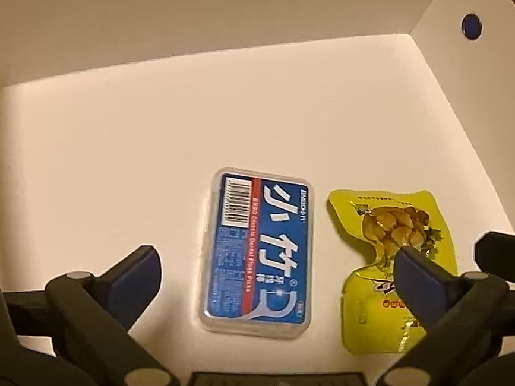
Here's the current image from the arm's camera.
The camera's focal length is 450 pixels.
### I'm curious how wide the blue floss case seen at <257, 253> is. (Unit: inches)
approx. 2.0 inches

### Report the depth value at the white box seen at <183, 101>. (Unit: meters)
approx. 0.280 meters

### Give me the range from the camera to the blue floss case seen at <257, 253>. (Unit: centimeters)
approx. 21.6 centimeters

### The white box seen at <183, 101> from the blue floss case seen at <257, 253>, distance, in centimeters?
approx. 11.6 centimeters

